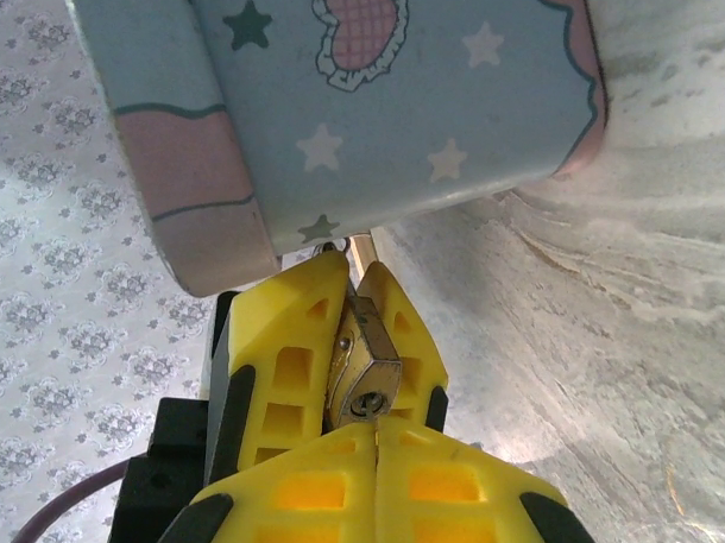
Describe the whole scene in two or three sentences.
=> Yellow gripper fingers with black parts are closed around a small, worn brass-coloured padlock. Just above it is a pale blue and pink container decorated with stars and a heart. A grey marble-like surface lies to the right, and a pale floral pattern fills the left side.
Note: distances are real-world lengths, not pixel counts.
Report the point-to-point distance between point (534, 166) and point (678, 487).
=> 68 millimeters.
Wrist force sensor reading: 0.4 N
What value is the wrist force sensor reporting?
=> The wrist force sensor reports 0.4 N.
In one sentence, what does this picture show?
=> It shows a yellow gripper holding a small padlock beside a pastel container decorated with stars and a heart.
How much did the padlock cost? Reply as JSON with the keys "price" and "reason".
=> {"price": null, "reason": "The photo can't show what the padlock cost."}
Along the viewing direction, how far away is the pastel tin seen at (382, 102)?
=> 68 millimeters.
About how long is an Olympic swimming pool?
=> An Olympic swimming pool is 50 metres long.
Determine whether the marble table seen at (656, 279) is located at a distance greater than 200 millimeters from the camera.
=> No.
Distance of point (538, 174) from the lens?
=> 80 millimeters.
